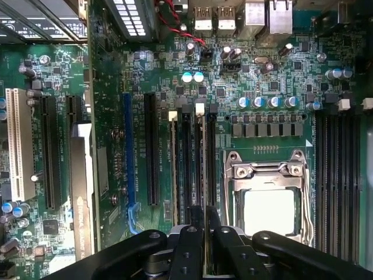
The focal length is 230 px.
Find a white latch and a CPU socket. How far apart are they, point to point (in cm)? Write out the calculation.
White latch: pixel (200, 108), depth ~ 17.3 cm
CPU socket: pixel (268, 204), depth ~ 19.0 cm
Offset in the image plane ~ 9.7 cm
Depth offset = 19.0 - 17.3 = 1.7 cm
Straight-line distance = sqrt(offset in the image plane**2 + depth offset**2) = sqrt(9.7**2 + 1.7**2) = 9.8 cm
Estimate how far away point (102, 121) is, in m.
0.13
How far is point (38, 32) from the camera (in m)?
0.17
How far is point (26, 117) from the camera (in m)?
0.18
